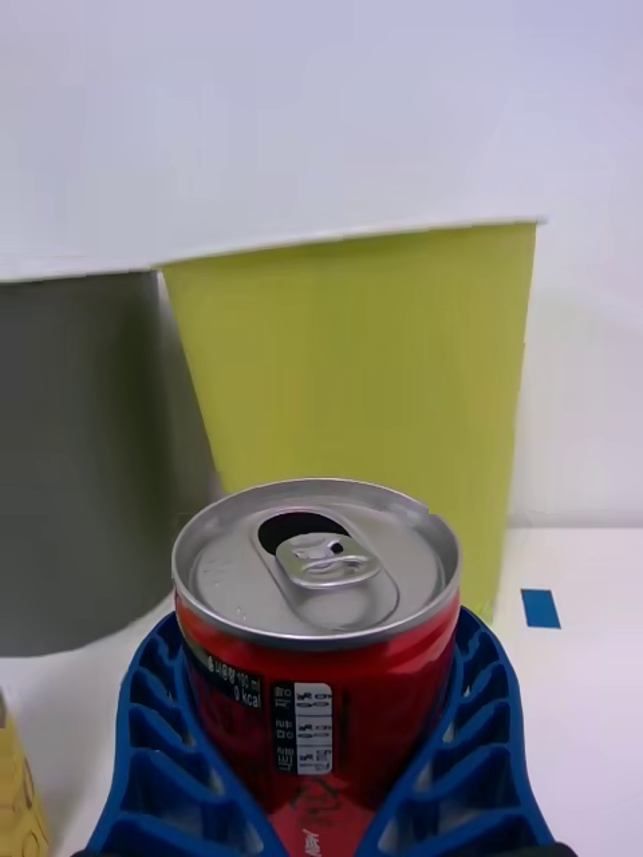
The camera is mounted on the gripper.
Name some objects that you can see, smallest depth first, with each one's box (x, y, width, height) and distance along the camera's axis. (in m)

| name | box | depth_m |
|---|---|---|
| yellow object | [163, 224, 373, 395] | 0.218 |
| dark gray bin | [0, 273, 212, 383] | 0.316 |
| blue tape piece | [521, 589, 40, 40] | 0.330 |

